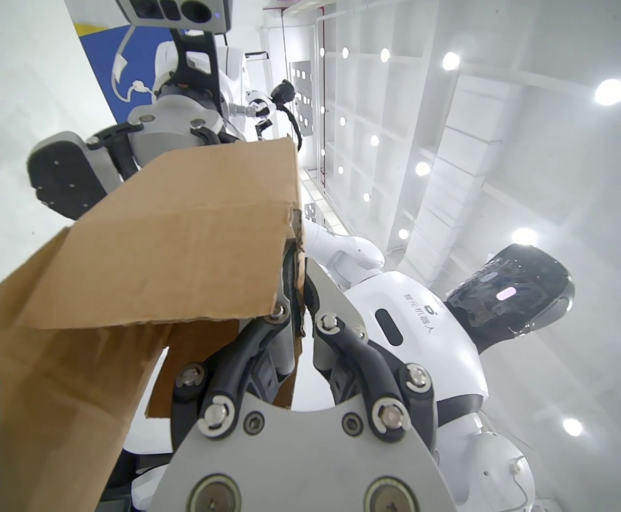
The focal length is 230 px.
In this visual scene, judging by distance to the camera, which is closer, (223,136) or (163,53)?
(223,136)

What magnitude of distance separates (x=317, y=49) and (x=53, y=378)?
839.3cm

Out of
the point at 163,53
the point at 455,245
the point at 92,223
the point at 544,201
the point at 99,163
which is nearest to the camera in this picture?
the point at 92,223

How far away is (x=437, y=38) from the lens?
338.6 cm

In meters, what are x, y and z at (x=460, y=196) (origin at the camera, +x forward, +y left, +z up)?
(3.789, -2.648, 1.101)

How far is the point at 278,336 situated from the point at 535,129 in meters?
4.63

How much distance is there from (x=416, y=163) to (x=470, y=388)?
4.97 metres

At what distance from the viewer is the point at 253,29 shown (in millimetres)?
5372

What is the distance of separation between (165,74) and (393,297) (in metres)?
0.43

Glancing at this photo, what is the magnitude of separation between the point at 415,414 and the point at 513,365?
16.000 ft

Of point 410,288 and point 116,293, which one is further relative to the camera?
point 410,288

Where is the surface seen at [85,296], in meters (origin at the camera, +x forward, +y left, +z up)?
(0.063, 0.062, -0.010)

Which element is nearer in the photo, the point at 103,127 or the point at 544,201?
the point at 103,127

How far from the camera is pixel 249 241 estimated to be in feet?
0.22

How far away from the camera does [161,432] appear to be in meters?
0.34

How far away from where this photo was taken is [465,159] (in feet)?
11.99

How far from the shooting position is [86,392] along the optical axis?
0.239 feet

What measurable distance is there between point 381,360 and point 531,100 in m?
4.73

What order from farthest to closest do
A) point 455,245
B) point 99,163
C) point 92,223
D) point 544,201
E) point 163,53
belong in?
point 455,245
point 544,201
point 163,53
point 99,163
point 92,223

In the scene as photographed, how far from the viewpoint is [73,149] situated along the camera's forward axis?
0.14m

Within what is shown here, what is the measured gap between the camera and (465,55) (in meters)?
3.39

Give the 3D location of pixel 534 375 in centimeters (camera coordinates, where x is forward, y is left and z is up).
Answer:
(307.8, -336.0, -162.8)

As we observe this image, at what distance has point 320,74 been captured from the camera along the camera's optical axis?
639.1cm
